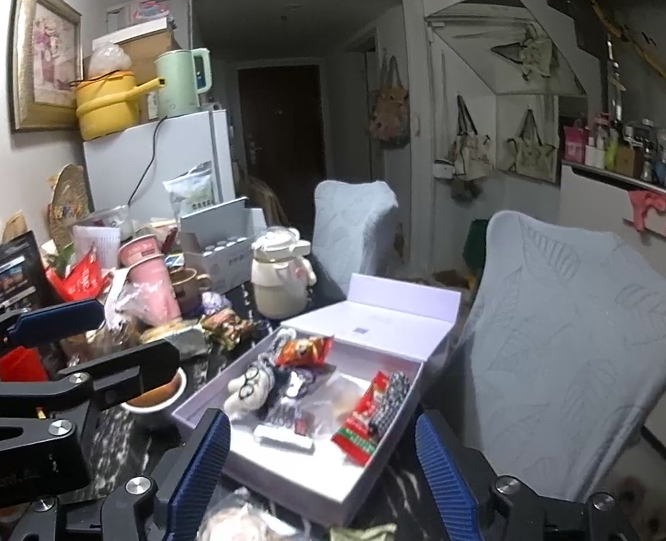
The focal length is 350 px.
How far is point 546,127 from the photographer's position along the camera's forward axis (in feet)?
6.782

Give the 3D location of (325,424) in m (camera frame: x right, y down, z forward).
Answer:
(-0.008, 0.179, 0.384)

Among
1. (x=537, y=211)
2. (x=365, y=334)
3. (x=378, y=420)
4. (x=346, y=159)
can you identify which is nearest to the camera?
(x=378, y=420)

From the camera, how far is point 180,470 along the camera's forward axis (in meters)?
0.075

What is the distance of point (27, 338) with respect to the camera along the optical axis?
127 mm

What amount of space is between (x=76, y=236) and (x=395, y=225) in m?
0.691

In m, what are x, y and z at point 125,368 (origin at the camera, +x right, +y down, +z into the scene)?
(-0.075, 0.033, 0.107)

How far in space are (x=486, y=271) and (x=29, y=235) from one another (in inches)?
31.91

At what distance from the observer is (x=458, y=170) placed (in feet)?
6.459

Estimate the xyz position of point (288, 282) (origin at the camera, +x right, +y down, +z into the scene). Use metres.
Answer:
(-0.076, 0.020, 0.609)

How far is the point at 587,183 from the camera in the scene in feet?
4.096

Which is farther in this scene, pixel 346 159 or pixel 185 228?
pixel 346 159

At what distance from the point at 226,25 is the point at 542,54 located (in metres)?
2.317

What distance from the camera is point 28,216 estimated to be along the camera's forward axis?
68.5cm

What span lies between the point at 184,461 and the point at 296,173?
4.021m

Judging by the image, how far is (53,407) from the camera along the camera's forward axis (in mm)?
75

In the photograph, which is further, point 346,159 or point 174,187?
point 346,159

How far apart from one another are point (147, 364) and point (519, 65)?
2.688 m

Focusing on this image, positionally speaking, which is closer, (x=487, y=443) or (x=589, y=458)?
(x=589, y=458)

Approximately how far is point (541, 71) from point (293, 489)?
9.216 ft

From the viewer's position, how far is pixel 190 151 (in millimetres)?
1049

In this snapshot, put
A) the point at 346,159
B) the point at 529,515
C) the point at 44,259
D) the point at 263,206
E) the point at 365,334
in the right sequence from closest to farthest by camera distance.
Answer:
the point at 529,515
the point at 365,334
the point at 44,259
the point at 263,206
the point at 346,159

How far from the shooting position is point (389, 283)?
66.9cm
